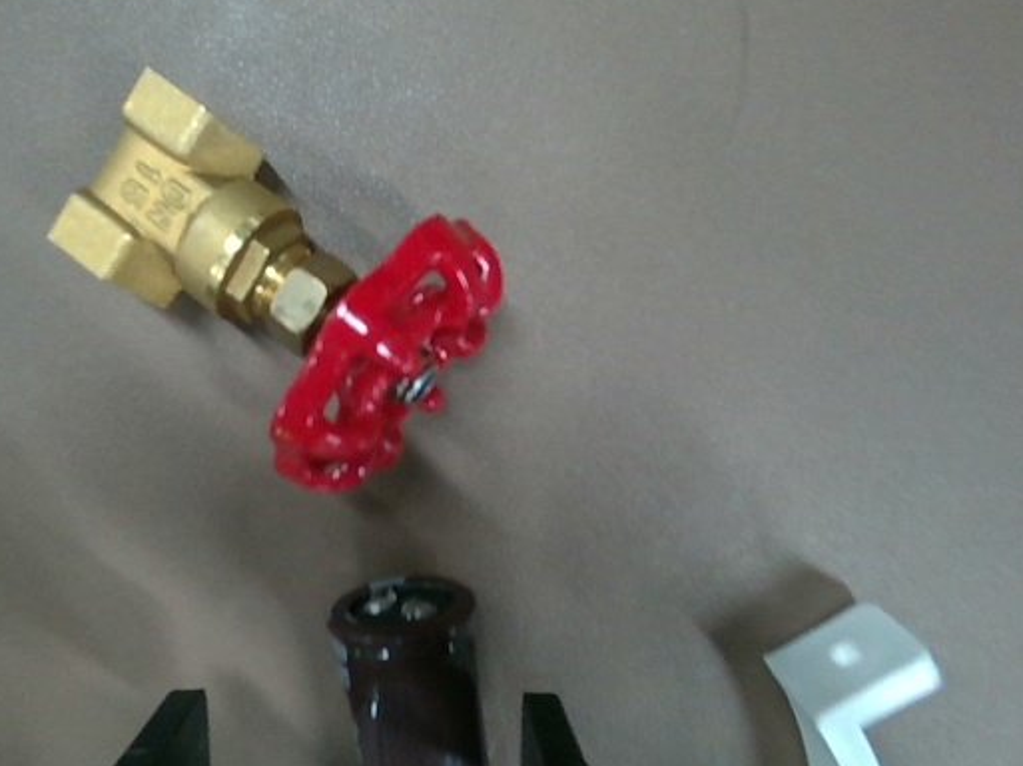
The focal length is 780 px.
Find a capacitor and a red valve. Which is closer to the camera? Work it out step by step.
Capacitor: at (415, 763), depth ≈ 14.1 cm
Red valve: at (385, 372), depth ≈ 11.4 cm
Depths: 11.4 < 14.1
Closer: red valve
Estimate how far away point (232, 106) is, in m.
0.148
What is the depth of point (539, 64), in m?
0.146
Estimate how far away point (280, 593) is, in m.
0.169
